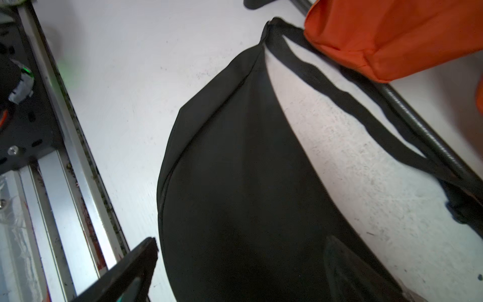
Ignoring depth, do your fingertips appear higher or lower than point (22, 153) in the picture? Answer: Lower
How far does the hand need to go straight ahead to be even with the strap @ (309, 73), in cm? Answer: 18.3 centimeters
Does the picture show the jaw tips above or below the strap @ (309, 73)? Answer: Below
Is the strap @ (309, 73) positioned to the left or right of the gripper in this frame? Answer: Right
